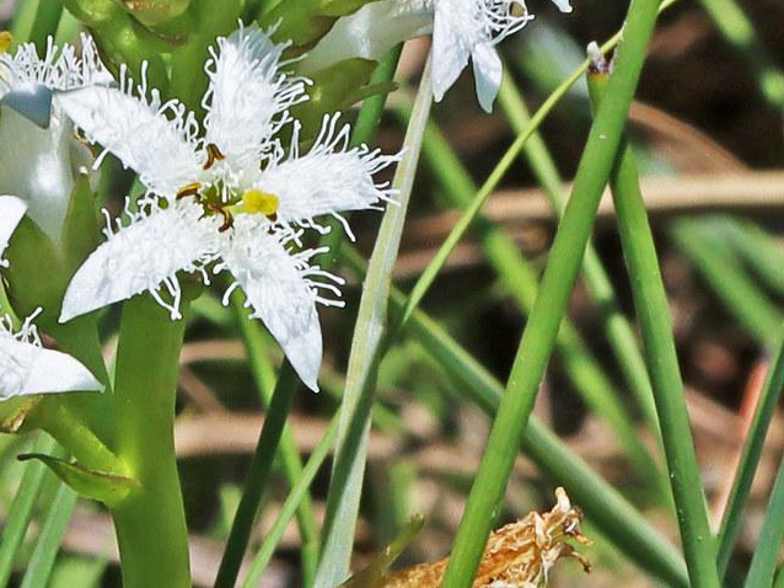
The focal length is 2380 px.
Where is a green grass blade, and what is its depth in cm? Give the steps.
Pixel: (660, 356)
Edges: (599, 60), (709, 586)
Size in pixels = sqrt((709 - 599)^2 + (586 - 60)^2) = 537 px
True size: about 3.6 cm
Depth = focal length * true size / size in pixels = 2380 * 3.6 / 537 = 16.0 cm
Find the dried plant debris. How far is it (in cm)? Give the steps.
Pixel: (505, 554)
Edges: (344, 587), (583, 534)
Size in pixels = sqrt((583 - 344)^2 + (587 - 534)^2) = 245 px
True size: about 1.8 cm
Depth = focal length * true size / size in pixels = 2380 * 1.8 / 245 = 17.5 cm
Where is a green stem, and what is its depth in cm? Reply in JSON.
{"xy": [565, 254], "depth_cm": 14.9}
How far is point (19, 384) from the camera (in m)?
0.15
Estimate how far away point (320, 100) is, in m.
0.16
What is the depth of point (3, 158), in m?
0.16
